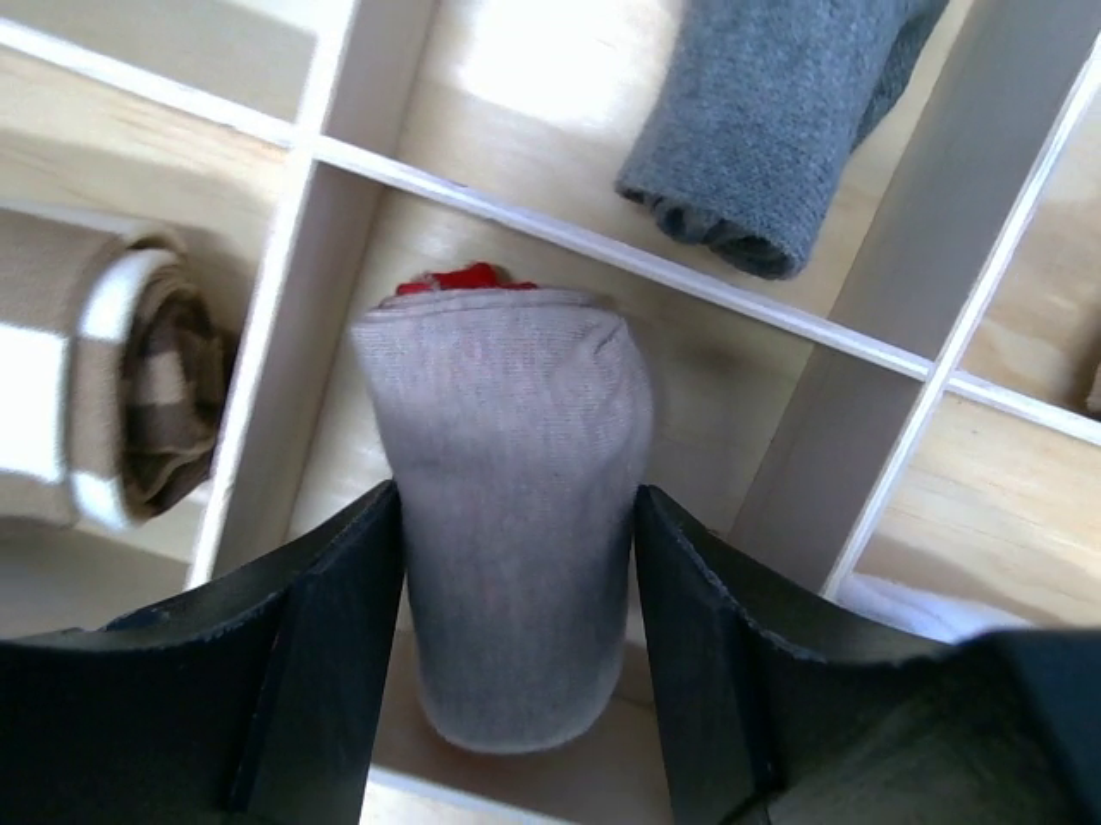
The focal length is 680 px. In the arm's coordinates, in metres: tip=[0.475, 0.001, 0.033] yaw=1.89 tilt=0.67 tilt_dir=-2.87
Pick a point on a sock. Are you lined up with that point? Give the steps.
Sock: at (513, 404)
Spot straight below the gripper: (521, 496)
Offset right in the picture ~ -0.001 m
Offset up in the picture ~ 0.026 m
Picture right, in the arm's axes = (cos(yaw), sin(yaw)) = (cos(1.89), sin(1.89)) = (-0.314, 0.949)
Picture up, in the arm's axes = (-sin(yaw), cos(yaw)) = (-0.949, -0.314)
Move = offset right * picture right + offset up * picture up = -0.001 * (-0.314, 0.949) + 0.026 * (-0.949, -0.314) = (-0.024, -0.009) m
Target = tip + move = (0.475, 0.001) + (-0.024, -0.009) = (0.451, -0.008) m
Distance to move = sqrt((-0.024)**2 + (-0.009)**2) = 0.026 m
Lined up (within 0.02 m)? 0.026 >= 0.02, so no
